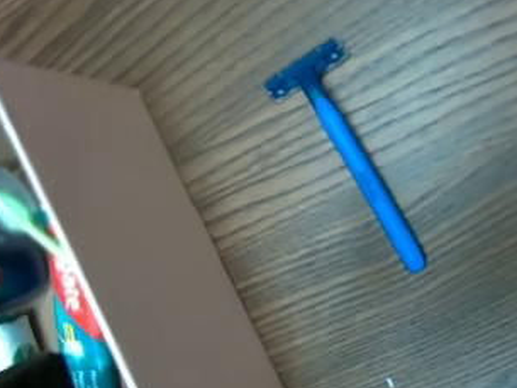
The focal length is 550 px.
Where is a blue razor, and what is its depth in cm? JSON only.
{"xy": [346, 151], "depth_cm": 25.2}
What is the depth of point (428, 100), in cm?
25.9
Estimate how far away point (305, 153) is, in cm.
27.4
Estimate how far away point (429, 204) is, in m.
0.260
